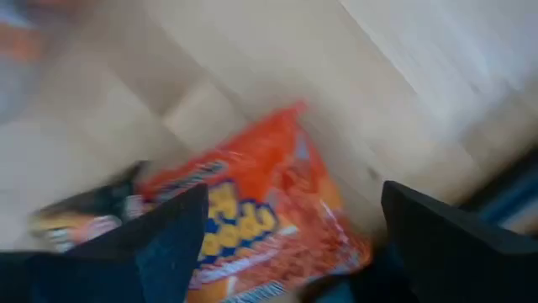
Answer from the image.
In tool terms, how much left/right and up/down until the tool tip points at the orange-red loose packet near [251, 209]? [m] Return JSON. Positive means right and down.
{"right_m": -0.020, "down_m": 0.033}
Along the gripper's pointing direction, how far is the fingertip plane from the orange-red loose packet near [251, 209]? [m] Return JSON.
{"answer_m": 0.044}
